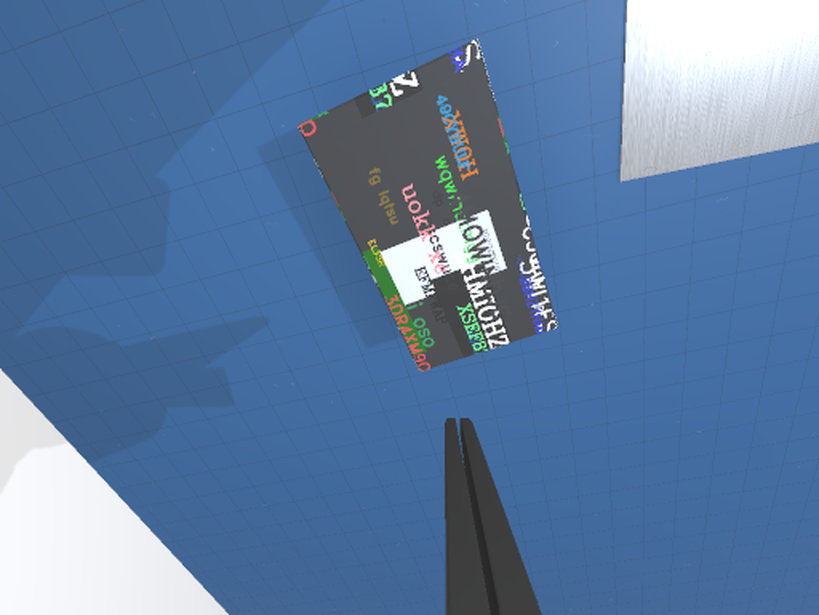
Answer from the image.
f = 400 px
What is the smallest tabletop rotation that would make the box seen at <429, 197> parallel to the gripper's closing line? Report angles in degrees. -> 69
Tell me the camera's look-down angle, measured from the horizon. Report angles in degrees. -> 62
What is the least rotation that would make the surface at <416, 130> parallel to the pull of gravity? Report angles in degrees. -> 90
